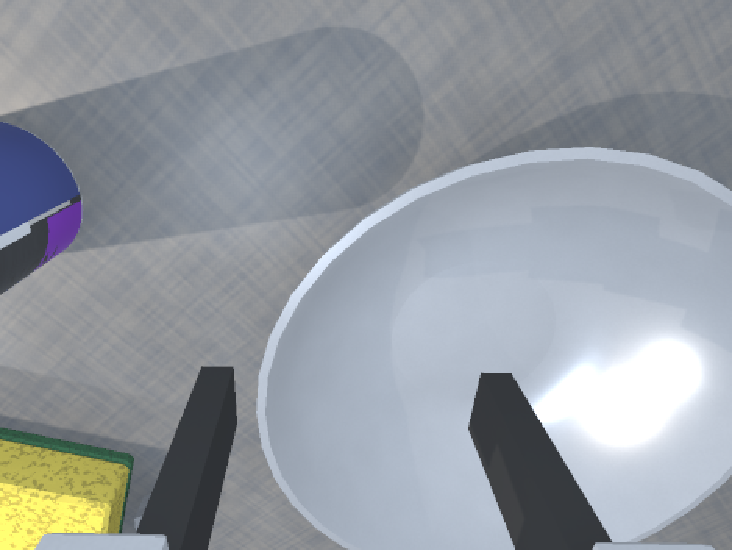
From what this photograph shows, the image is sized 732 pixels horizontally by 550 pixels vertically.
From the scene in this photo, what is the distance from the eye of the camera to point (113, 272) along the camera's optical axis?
0.18 metres

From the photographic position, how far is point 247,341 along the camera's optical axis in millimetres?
196

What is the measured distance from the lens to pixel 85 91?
149mm

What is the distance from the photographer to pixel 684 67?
16.7 centimetres

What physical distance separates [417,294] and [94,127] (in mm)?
138

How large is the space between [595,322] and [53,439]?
257mm

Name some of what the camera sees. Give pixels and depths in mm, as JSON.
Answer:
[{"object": "bowl", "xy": [553, 299], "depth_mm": 196}]

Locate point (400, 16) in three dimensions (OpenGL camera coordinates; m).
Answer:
(0.010, 0.085, -0.150)

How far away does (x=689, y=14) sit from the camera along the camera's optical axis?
0.16 metres

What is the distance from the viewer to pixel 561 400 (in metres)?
0.21

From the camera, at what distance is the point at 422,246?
0.18 m

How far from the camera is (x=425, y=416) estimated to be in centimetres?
21.5

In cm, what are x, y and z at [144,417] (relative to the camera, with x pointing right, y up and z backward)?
(-10.9, -7.0, -20.9)
